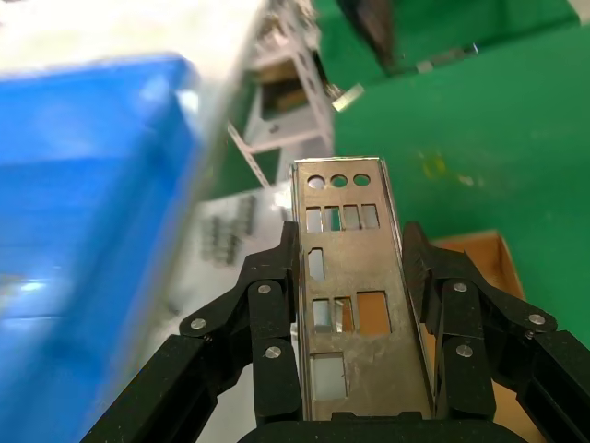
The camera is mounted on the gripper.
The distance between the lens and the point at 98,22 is 55.0 cm.
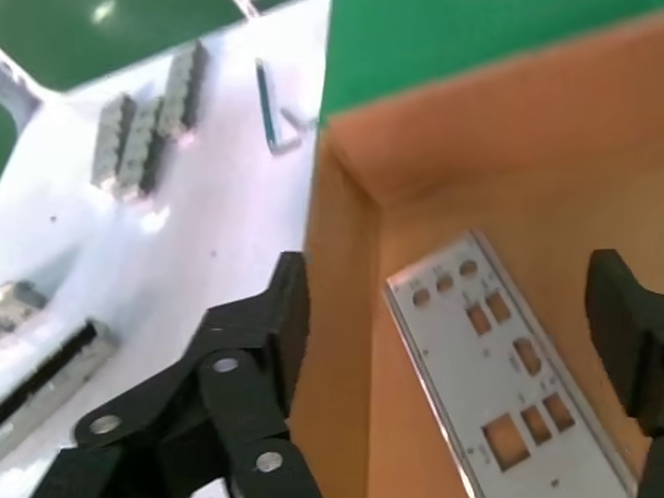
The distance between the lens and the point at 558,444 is 19.8 cm.
